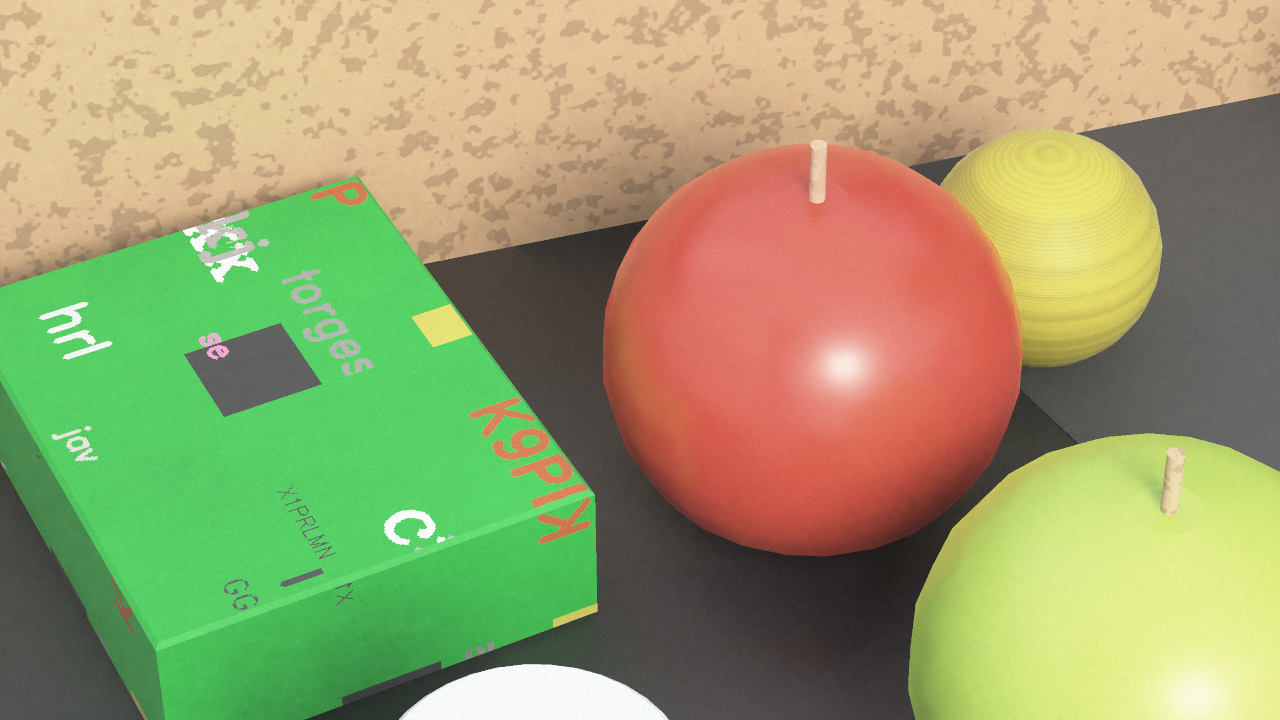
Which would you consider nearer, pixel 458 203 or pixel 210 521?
pixel 210 521

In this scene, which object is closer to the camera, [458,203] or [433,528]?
[433,528]

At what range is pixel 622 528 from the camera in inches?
22.13

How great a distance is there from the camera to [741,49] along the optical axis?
604 millimetres

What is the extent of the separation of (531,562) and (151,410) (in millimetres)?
65

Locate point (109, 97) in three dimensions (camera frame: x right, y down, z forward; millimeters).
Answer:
(-87, -43, 571)

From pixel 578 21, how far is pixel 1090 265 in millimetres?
96

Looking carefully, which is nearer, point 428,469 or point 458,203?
point 428,469

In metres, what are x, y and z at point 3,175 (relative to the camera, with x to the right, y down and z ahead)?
(-0.105, -0.030, 0.574)

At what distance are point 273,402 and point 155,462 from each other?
0.022 metres

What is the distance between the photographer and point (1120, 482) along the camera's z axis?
479 mm

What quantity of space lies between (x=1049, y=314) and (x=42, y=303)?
0.163 m

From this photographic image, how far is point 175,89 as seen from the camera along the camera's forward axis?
1.882 ft

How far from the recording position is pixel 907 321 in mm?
519

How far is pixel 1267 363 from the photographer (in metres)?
0.591

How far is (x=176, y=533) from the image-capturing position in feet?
1.717

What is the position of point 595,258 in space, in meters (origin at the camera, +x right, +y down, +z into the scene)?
(-0.008, -0.018, 0.614)

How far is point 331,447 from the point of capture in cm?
53.8

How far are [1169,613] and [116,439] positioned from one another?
0.170m

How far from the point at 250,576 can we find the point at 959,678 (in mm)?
109

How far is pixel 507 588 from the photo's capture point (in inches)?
21.01
